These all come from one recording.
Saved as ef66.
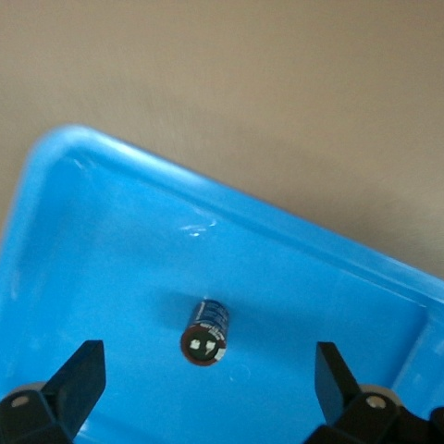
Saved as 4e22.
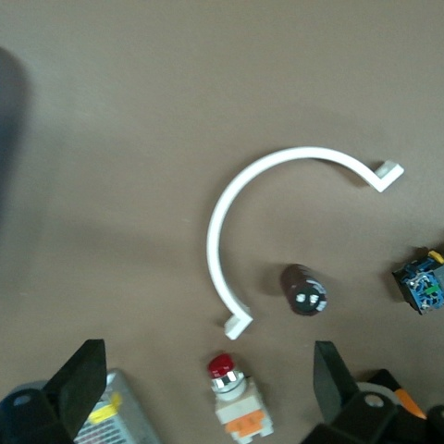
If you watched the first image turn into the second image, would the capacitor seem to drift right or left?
right
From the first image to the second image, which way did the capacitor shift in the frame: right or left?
right
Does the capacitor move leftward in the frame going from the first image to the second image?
no
